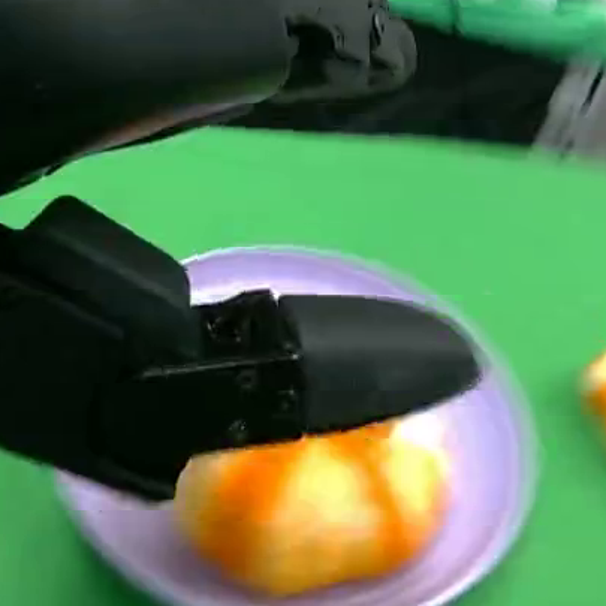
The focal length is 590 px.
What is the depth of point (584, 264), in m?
0.42
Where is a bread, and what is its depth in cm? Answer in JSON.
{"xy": [317, 509], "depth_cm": 18.8}
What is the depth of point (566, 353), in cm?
33.5
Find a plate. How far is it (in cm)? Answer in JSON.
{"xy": [497, 485], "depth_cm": 23.3}
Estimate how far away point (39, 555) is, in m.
0.20
